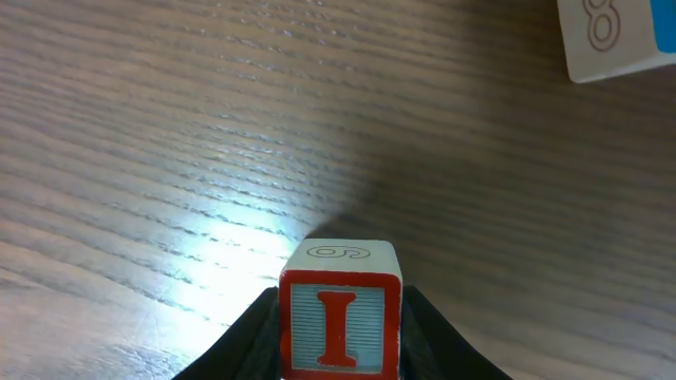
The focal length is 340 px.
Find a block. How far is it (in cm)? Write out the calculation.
Location: (341, 288)
Opposite edges: (280, 309), (400, 309)
Apparent span = 400 - 280 = 120 px
Physical span ≈ 2.8 cm
Depth = focal length · physical span / apparent span = 340 · 2.8 / 120 = 7.9 cm
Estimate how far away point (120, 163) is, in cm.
11.7
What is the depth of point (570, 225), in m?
0.105
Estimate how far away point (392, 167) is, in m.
0.109
